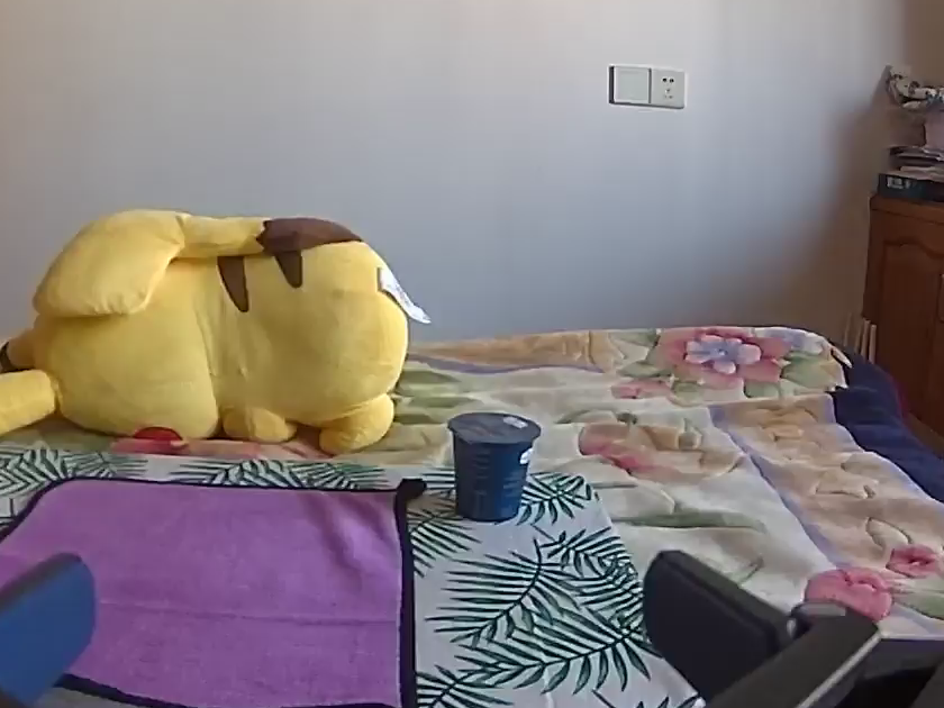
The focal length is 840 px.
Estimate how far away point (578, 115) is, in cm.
169.7
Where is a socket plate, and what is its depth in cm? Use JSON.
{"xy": [638, 85], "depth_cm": 167.1}
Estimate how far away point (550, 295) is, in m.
1.80
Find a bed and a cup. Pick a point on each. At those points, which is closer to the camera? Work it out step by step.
Bed: pixel (763, 460), depth ≈ 74.9 cm
Cup: pixel (493, 465), depth ≈ 58.8 cm
Depths: 58.8 < 74.9
Closer: cup
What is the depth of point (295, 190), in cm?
177.5
